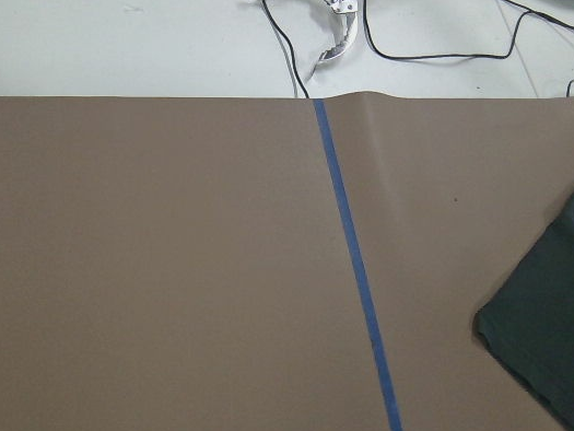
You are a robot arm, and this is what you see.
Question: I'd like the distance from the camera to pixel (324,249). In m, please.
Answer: 0.434m

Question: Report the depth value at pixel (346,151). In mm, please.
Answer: 480mm

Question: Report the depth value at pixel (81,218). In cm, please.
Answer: 38.5cm

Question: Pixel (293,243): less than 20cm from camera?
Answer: no

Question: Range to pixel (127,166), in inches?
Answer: 16.2in

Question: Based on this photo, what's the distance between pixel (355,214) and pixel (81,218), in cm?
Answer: 23.0cm

